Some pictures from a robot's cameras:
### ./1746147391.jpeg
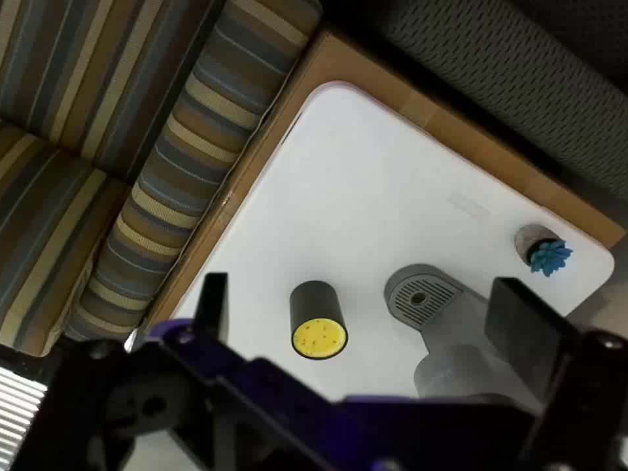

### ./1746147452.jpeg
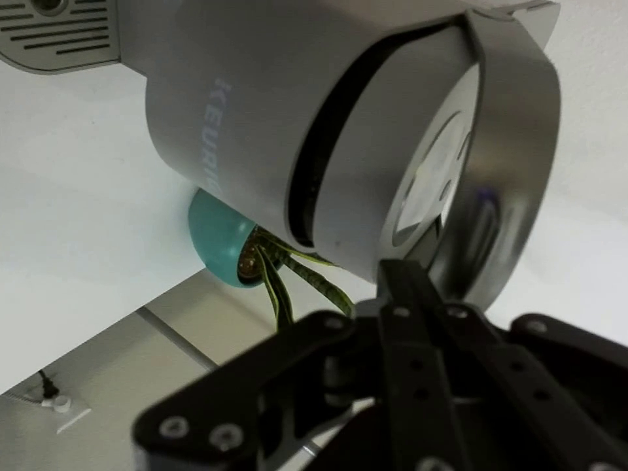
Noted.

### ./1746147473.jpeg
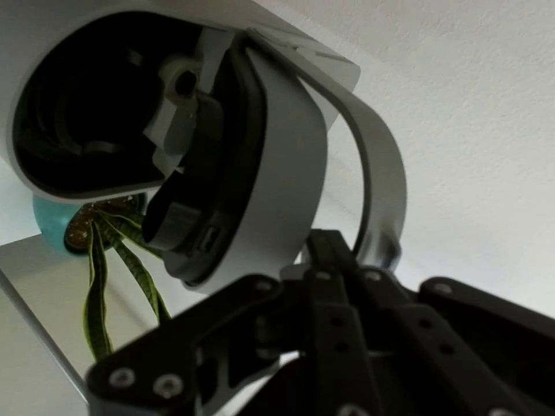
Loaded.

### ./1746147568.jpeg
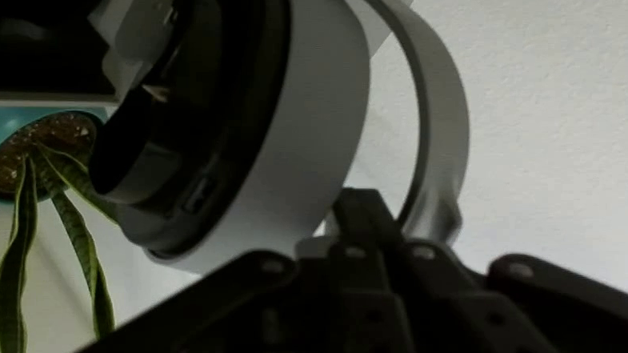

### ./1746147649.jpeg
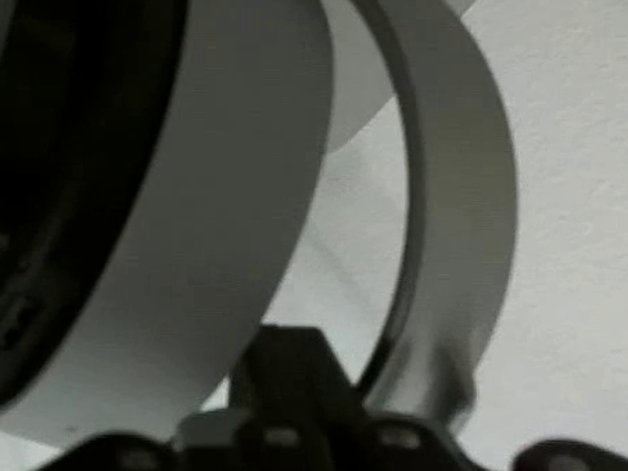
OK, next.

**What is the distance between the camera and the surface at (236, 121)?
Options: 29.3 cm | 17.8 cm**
17.8 cm

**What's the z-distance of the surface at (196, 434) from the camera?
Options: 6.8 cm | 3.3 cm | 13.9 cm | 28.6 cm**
13.9 cm

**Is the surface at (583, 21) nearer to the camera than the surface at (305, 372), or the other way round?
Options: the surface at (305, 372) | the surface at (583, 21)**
the surface at (305, 372)

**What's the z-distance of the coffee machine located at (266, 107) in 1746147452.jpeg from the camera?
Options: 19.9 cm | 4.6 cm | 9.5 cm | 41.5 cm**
19.9 cm

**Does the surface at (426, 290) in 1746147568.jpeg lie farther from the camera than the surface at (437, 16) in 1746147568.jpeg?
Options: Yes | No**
No

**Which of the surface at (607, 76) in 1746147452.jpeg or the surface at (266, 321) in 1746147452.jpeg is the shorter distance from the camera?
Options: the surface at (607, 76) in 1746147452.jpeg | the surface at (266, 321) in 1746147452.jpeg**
the surface at (607, 76) in 1746147452.jpeg

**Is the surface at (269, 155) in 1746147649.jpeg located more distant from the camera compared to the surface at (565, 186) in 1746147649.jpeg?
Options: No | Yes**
No

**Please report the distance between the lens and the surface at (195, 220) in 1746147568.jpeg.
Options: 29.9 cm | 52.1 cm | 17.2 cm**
17.2 cm

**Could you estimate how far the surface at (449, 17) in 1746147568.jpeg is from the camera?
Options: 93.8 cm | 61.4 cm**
61.4 cm

